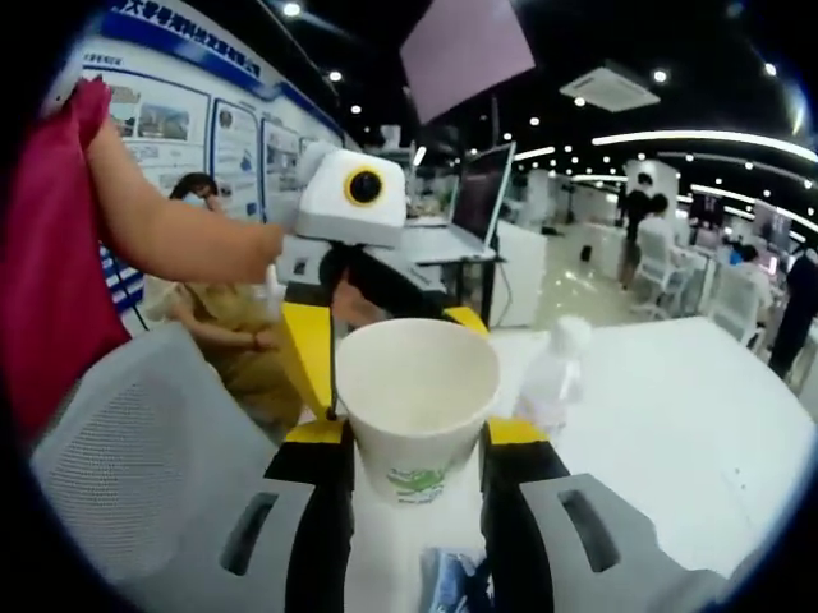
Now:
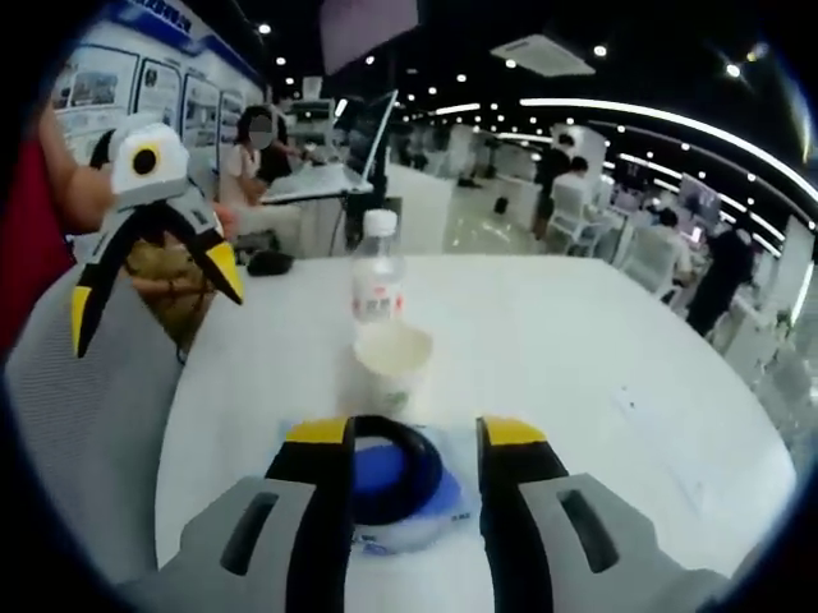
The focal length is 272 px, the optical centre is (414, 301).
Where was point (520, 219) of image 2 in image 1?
[606, 267]
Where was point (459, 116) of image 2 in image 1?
[535, 161]
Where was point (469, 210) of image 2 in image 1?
[555, 260]
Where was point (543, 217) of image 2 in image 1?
[630, 265]
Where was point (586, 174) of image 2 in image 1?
[666, 214]
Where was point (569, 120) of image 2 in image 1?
[640, 155]
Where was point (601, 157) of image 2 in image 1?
[675, 192]
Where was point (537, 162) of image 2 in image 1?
[615, 205]
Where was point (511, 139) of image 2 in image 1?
[587, 181]
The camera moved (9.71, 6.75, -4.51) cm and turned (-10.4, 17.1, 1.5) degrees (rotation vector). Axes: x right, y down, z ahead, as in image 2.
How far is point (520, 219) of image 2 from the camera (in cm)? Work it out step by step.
Same point in image 1: (606, 267)
Lens distortion: too large to triangulate
Estimated depth ~ 403.2 cm
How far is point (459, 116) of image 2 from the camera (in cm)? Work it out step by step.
Same point in image 1: (535, 161)
Lens distortion: too large to triangulate
Estimated depth ~ 412.8 cm
